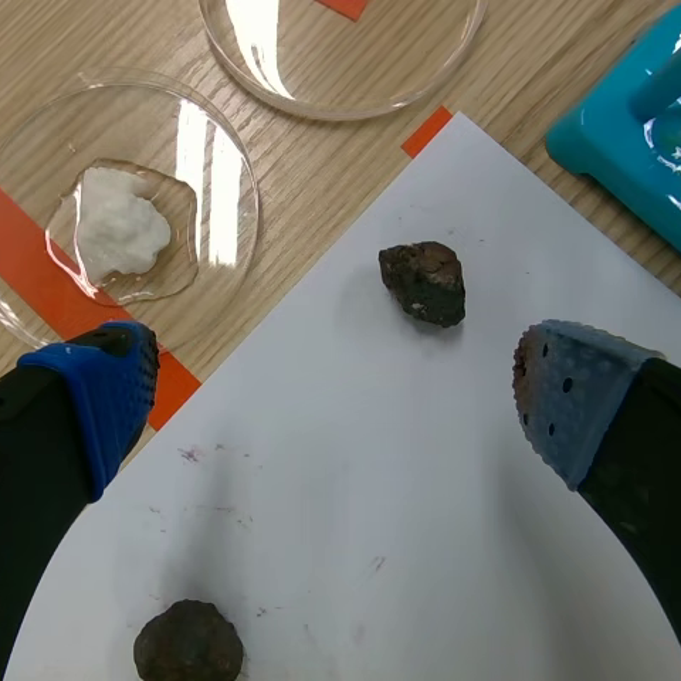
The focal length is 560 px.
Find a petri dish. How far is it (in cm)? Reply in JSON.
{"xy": [315, 63], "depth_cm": 17.8}
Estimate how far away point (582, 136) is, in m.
0.157
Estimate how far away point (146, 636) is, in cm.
14.5
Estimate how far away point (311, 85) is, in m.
0.177
